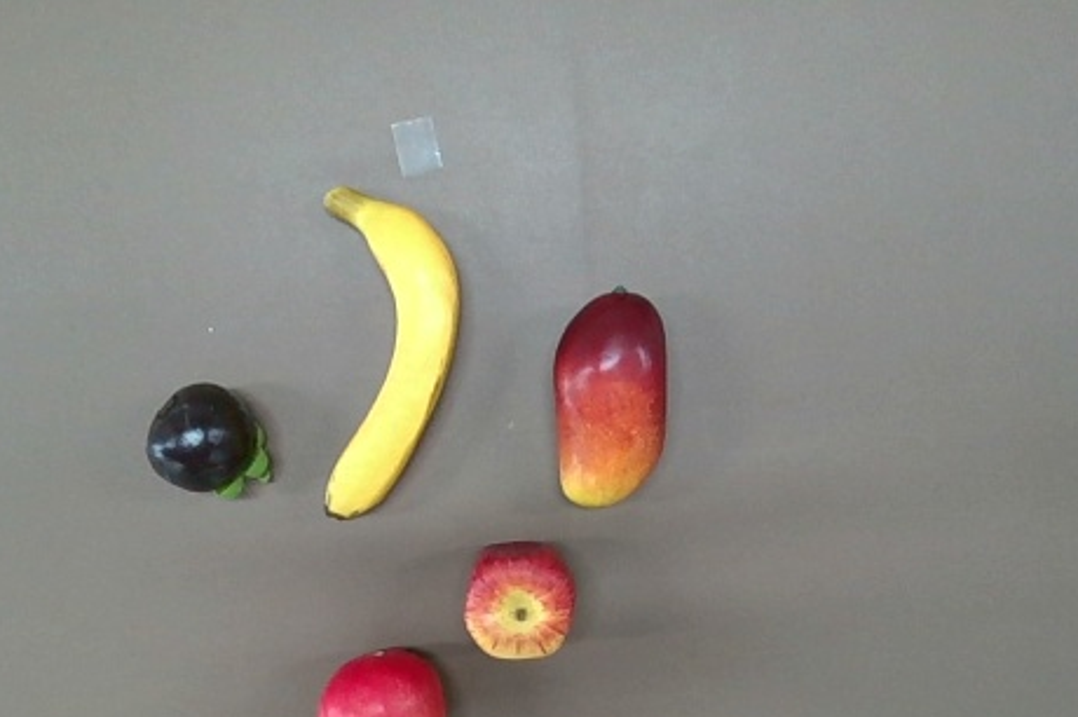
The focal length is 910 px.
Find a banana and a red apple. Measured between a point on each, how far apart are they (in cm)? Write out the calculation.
Banana: pixel (408, 249), depth ≈ 50.7 cm
Red apple: pixel (516, 615), depth ≈ 51.2 cm
Offset across the image ≈ 21.3 cm
Depth offset = 51.2 − 50.7 = 0.5 cm
Distance = √(offset across the image² + depth offset²) = √(21.3² + 0.5²) = 21.3 cm
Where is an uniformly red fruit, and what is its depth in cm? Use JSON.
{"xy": [383, 713], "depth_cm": 52.5}
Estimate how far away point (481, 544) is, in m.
0.568
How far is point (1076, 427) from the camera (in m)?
0.540
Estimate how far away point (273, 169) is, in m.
0.527
